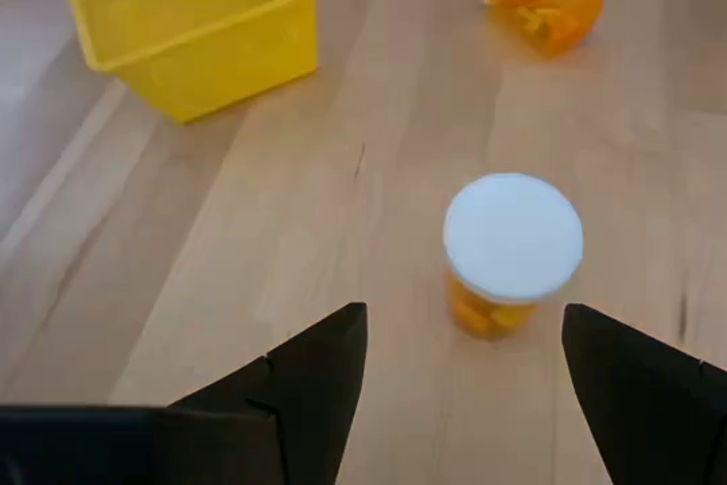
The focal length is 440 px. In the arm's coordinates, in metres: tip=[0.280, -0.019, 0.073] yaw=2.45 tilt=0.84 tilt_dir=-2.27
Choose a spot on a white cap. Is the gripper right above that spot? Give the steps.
White cap: pixel (512, 221)
Going straight down, the gripper lands at: (436, 386)
Gap right in the picture ≈ 0.023 m
Gap up in the picture ≈ 0.041 m
Picture right, in the arm's axes = (cos(yaw), sin(yaw)) = (cos(2.45), sin(2.45)) = (-0.770, 0.638)
Picture up, in the arm's axes = (-sin(yaw), cos(yaw)) = (-0.638, -0.770)
Move = gap right × picture right + gap up × picture up = 0.023 × (-0.770, 0.638) + 0.041 × (-0.638, -0.770) = (-0.044, -0.017) m
New position = tip + move = (0.280, -0.019) + (-0.044, -0.017) = (0.236, -0.036) m
Distance to move = √((-0.044)² + (-0.017)²) = 0.047 m
Lined up (within 0.02 m)? 0.047 ≥ 0.02, so no
